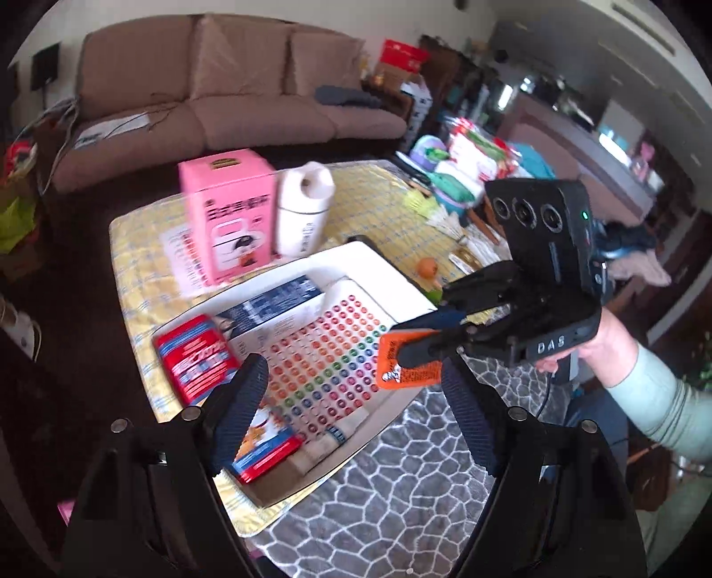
> What's the depth of the spot at pixel (329,134) in this frame? Roughly is fine. Tell me briefly.
The spot at pixel (329,134) sits about 46 in away.
> What is the distance between the camera and the spot at pixel (128,262)? Roughly is fine. Tell me briefly.
Depth: 13 in.
> Camera-to-spot at pixel (299,239) range? Roughly is fine. Tell me briefly.
Somewhere near 16 in.
> depth from camera for the spot at pixel (344,419)
Roughly is fine. Tell me briefly.
It's about 11 in away.
> Would you say the spot at pixel (394,134) is behind the spot at pixel (346,500), depth-wise, from the camera's view?
yep
